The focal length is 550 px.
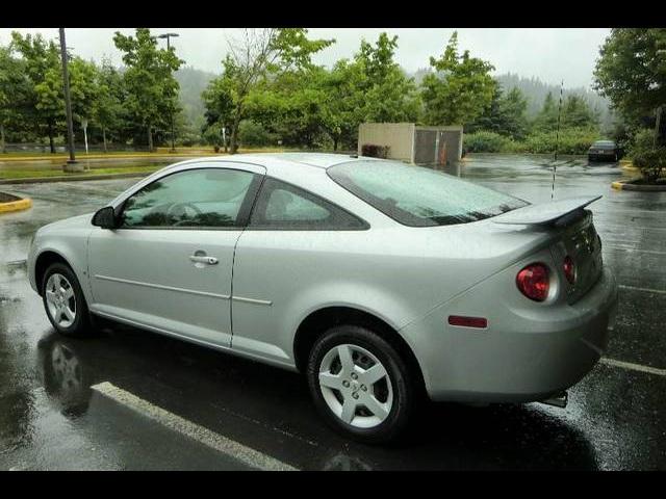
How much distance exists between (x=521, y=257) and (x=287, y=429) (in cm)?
162

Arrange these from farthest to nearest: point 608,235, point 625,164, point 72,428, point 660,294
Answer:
point 625,164, point 608,235, point 660,294, point 72,428

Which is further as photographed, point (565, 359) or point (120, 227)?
point (120, 227)

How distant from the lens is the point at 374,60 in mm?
34688

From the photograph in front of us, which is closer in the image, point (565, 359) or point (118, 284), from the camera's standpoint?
point (565, 359)

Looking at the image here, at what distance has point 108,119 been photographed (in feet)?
118

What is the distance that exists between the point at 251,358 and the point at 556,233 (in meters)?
1.90

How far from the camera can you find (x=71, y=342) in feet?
14.9

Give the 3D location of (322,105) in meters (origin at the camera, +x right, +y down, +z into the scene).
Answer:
(-0.49, -6.52, 24.91)

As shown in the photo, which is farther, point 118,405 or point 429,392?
point 118,405

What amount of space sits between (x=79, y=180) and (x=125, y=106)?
22.0 m

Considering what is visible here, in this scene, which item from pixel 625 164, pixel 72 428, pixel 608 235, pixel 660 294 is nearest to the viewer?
pixel 72 428

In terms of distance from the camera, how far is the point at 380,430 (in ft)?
9.51

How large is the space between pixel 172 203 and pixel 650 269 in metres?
5.97

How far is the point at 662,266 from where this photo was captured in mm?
7090

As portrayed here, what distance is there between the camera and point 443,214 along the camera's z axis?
304 cm

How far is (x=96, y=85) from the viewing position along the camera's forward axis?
33594mm

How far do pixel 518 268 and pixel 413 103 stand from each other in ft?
118

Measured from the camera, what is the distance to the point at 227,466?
278cm

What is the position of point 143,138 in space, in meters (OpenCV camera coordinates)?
(-14.88, -8.68, 43.16)

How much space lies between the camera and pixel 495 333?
8.39ft

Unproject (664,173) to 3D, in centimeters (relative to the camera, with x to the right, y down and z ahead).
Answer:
(1184, -273, 1969)

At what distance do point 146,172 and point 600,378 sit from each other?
68.8ft
